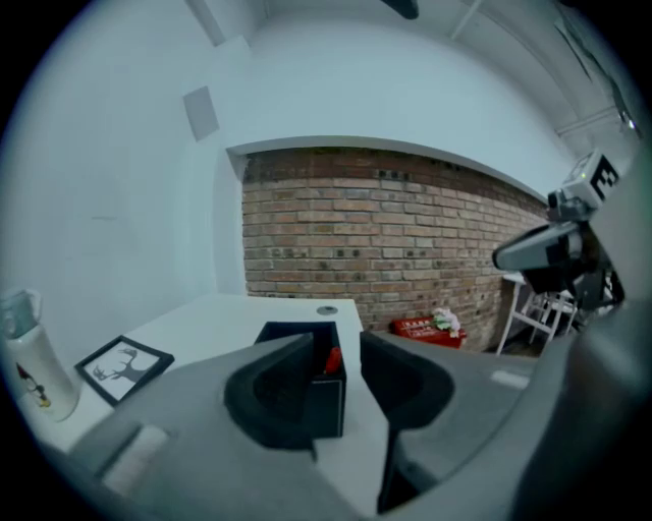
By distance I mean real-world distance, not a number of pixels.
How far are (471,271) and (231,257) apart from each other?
125.6 centimetres

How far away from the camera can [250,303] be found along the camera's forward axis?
1.451 feet

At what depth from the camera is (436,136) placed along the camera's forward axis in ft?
1.616

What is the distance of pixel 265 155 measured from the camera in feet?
2.037

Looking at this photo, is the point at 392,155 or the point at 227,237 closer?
the point at 227,237

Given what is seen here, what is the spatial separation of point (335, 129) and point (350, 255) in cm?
53.7

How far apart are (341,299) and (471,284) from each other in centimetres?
83.0

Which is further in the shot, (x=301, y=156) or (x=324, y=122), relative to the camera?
(x=301, y=156)

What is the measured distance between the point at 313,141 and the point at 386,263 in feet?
2.058

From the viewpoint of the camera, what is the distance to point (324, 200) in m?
0.665

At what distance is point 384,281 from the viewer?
2.338ft

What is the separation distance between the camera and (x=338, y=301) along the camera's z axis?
1.624 feet

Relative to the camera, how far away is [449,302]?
28.92 inches

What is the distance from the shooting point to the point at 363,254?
0.698 metres

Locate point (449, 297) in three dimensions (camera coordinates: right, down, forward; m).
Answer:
(0.676, 0.206, 0.730)

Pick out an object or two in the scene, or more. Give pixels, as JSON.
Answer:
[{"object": "holder", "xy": [329, 408]}, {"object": "red pen", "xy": [331, 360]}]

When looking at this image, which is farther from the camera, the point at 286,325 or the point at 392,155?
the point at 392,155

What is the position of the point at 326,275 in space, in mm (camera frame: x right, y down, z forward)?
(-16, 64, 701)
